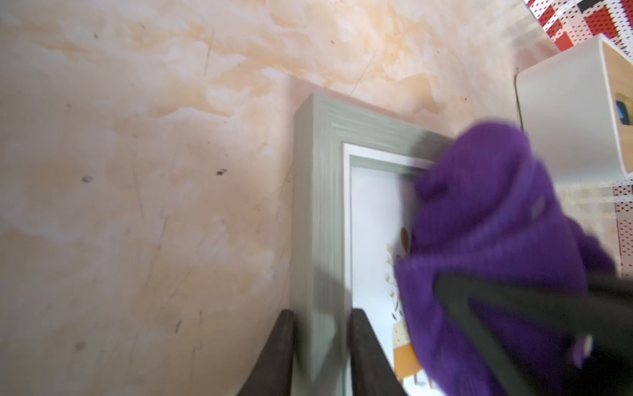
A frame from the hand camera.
Q: Does the purple cloth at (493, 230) lie closer than 10 cm to the tips of the claw? Answer yes or no.
A: yes
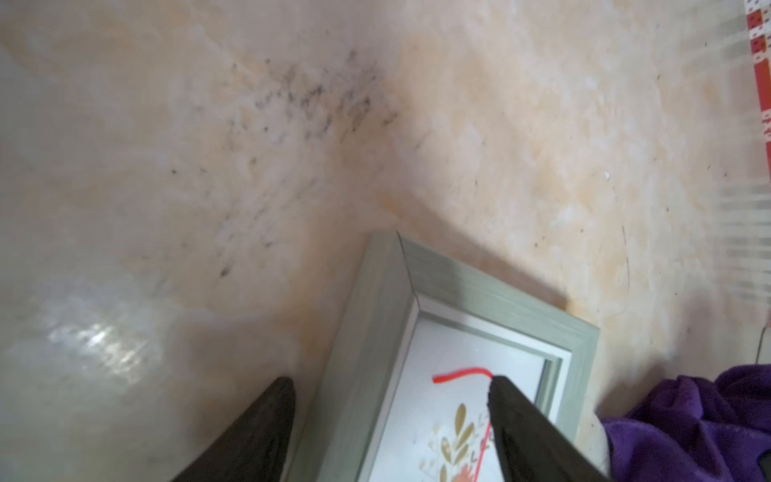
Q: Does the deep purple cloth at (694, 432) lie closer than 60 cm to the tips of the claw? Answer yes or no.
A: yes
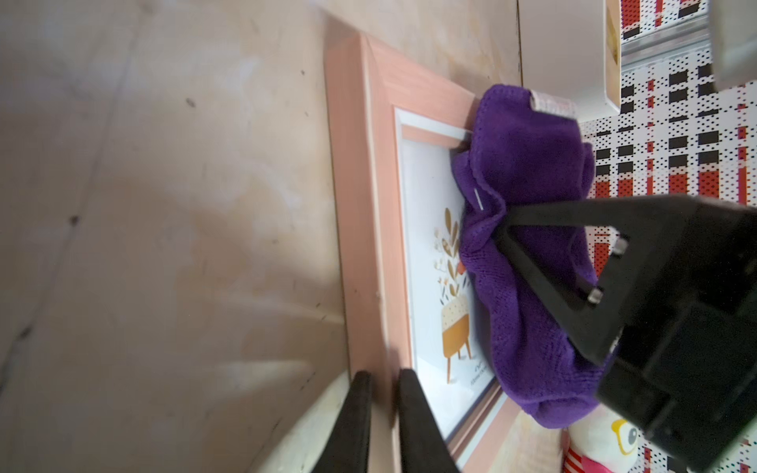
Q: Does the tag lie closer than 6.3 cm to the tips of the claw? Answer yes or no.
A: no
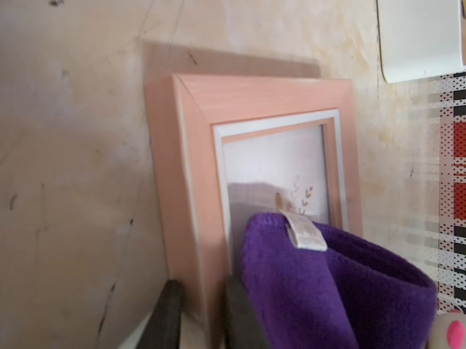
Q: Does the tag lie closer than 7 cm to the tips of the claw? Answer yes or no.
A: yes
